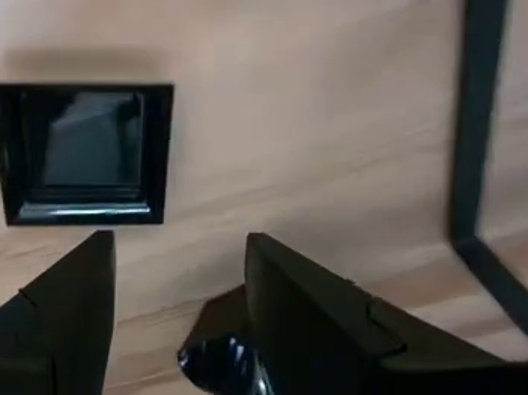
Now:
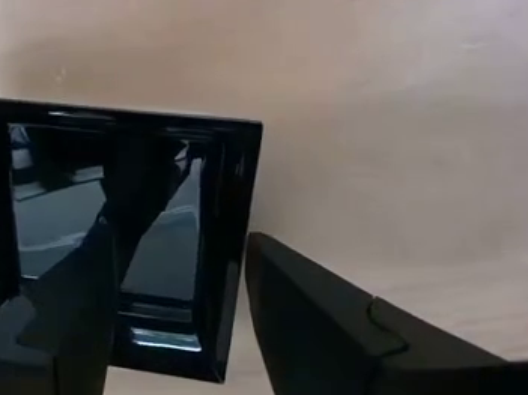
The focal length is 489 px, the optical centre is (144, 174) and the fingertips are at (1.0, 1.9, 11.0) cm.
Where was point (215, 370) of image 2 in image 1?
[158, 218]
